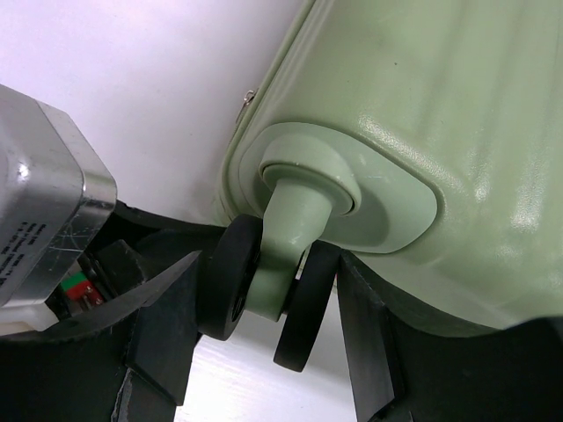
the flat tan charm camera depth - Not in this picture
